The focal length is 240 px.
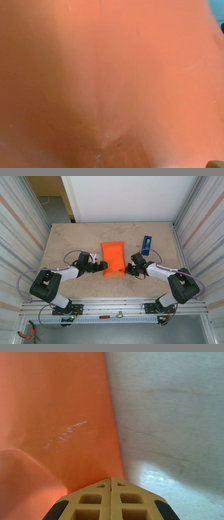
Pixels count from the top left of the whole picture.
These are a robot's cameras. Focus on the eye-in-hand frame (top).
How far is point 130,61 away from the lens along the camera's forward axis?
11.1cm

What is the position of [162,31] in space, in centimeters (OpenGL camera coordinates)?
(2.7, 2.9, -13.2)

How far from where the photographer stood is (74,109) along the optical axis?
0.090 m

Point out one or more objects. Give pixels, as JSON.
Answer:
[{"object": "paper", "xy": [88, 64]}]

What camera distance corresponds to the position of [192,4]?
0.160 meters

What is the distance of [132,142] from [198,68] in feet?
0.246

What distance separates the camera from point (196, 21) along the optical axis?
0.527 ft

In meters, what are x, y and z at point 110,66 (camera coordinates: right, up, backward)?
(-0.001, 0.007, -0.101)

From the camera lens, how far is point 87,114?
3.61 inches

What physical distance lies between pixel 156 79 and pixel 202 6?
79mm

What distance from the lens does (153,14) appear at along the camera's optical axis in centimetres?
12.8

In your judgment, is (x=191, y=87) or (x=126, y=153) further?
(x=191, y=87)

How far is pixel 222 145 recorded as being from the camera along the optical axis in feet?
0.513

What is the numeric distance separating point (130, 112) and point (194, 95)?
0.182 feet

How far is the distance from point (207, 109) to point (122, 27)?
3.16 inches

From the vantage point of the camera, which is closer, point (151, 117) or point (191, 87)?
point (151, 117)

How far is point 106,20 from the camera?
10.2cm

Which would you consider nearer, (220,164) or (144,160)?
(220,164)
